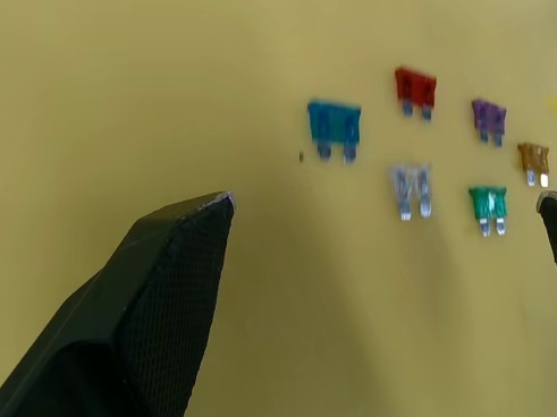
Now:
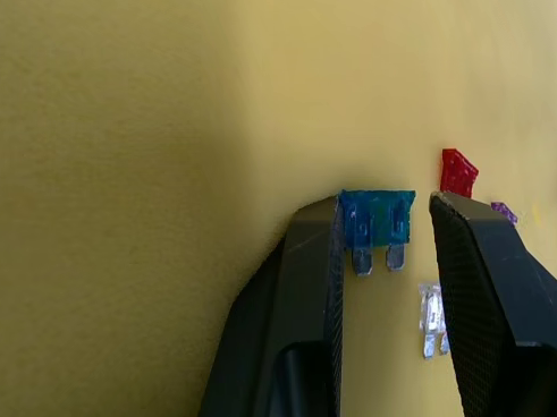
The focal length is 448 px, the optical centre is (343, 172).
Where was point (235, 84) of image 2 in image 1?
[187, 69]
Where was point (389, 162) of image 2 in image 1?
[334, 90]
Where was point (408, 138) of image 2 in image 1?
[353, 70]
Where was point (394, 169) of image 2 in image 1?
[341, 94]
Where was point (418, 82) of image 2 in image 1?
[355, 26]
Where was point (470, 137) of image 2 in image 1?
[432, 54]
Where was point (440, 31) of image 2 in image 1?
out of view
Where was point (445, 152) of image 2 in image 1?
[396, 72]
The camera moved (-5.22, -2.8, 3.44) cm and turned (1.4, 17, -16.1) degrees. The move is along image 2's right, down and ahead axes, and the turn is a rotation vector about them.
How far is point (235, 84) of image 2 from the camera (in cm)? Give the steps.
In image 1: (187, 69)
Lens distortion: small
Without the rotation = (187, 69) rotated by (-1.4, -17, 16.1) degrees = (61, 0)
Shift in x = 61 - 235 = -174 px
Pixels from centre = 61 - 343 = -282 px
Depth = (focal length * move right - pixels from centre * move ahead) / shift = (448 * (-5.22) - (-282) * 3.44) / (-174) = (-2338.56 - (-970.08)) / (-174) = -1368.48 / (-174) = 7.9 cm
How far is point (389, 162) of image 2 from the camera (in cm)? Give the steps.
In image 1: (334, 90)
Lens distortion: small
Without the rotation = (334, 90) rotated by (-1.4, -17, 16.1) degrees = (222, 79)
Shift in x = 222 - 389 = -167 px
Pixels from centre = 222 - 343 = -121 px
Depth = (focal length * move right - pixels from centre * move ahead) / shift = (448 * (-5.22) - (-121) * 3.44) / (-167) = (-2338.56 - (-416.24)) / (-167) = -1922.32 / (-167) = 11.5 cm
